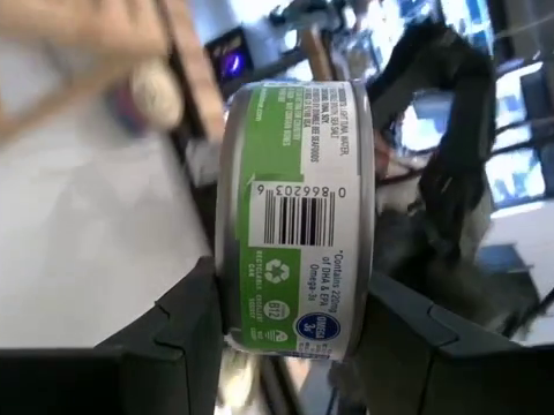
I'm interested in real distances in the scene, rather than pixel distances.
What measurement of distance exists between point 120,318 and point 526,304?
0.333m

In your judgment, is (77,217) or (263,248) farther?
(77,217)

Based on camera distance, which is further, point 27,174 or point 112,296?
point 112,296

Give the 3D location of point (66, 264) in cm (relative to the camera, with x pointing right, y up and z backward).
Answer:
(-17.6, -4.8, -29.5)

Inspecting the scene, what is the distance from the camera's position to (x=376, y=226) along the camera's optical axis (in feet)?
1.113

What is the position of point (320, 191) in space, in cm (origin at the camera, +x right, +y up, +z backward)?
(0.9, 0.3, -8.1)

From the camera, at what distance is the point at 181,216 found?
1.499 feet

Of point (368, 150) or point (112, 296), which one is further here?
point (112, 296)

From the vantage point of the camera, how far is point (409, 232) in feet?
1.079

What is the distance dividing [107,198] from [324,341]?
32.2cm

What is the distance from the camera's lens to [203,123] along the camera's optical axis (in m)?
0.529

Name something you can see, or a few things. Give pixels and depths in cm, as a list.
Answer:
- green-labelled tuna can (299,208): 8.0 cm

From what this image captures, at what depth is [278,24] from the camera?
359.7 centimetres

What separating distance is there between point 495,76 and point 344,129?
0.407m

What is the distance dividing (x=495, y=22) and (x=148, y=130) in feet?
12.652

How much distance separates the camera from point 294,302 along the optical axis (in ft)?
0.278

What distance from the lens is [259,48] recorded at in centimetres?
197.3

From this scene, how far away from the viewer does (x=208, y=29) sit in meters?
2.378
